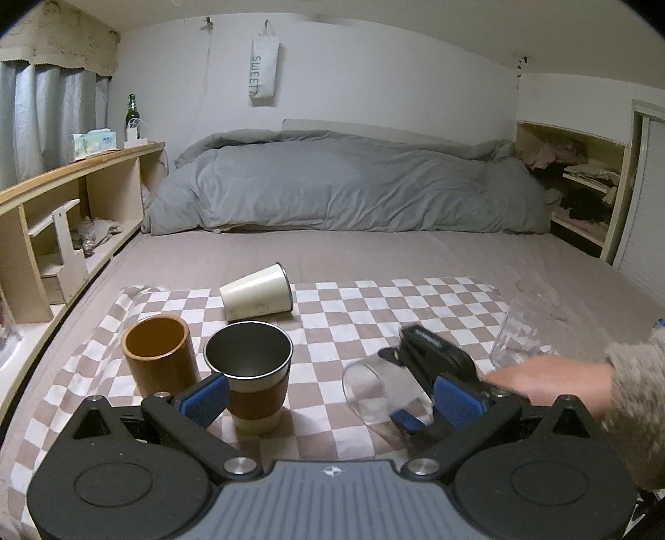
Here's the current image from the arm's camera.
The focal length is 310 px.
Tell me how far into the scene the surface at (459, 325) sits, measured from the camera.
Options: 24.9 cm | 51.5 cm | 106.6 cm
51.5 cm
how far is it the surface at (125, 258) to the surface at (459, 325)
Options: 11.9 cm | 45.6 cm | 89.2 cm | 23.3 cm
89.2 cm
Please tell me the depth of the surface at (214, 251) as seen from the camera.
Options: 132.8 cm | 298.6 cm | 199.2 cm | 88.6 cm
88.6 cm
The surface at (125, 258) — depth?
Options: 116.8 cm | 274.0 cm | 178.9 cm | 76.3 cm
76.3 cm
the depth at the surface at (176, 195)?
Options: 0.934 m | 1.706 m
0.934 m
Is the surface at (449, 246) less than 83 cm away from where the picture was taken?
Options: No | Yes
No
